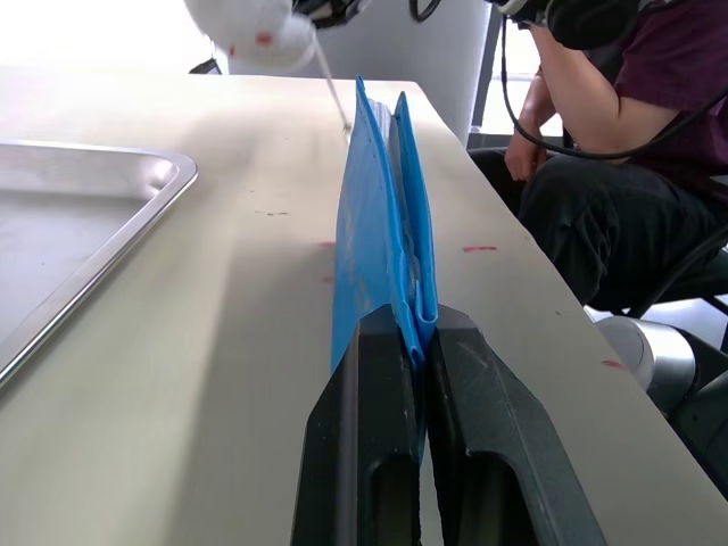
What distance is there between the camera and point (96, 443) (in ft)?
0.464

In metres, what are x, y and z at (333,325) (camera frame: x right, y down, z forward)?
(-0.013, 0.022, 0.186)

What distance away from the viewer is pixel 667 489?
0.460 ft

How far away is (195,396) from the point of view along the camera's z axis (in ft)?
0.512

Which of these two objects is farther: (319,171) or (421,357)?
(319,171)

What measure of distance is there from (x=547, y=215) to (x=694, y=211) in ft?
0.822

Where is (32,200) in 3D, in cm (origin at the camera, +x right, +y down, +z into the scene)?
(-21.8, -4.7, 29.0)

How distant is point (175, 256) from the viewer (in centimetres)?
23.7

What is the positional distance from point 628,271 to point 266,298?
28.20 inches

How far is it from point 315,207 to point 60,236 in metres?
0.149

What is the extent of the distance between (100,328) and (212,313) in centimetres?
4.5

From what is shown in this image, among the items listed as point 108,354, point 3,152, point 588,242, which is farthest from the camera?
point 588,242

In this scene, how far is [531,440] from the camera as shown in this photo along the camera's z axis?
2.40 inches

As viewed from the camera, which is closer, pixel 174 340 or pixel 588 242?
pixel 174 340

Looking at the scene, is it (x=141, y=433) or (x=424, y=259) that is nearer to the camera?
(x=424, y=259)

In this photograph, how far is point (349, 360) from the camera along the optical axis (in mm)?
73

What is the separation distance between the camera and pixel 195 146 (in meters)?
0.391

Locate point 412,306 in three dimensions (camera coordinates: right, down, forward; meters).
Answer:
(0.009, 0.006, 0.083)

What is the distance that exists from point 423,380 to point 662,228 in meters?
0.778

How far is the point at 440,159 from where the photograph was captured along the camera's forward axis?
37.6cm

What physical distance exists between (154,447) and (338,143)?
0.313m

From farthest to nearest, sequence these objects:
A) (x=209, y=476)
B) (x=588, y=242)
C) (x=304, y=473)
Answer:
(x=588, y=242) → (x=209, y=476) → (x=304, y=473)

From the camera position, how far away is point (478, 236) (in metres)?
0.270
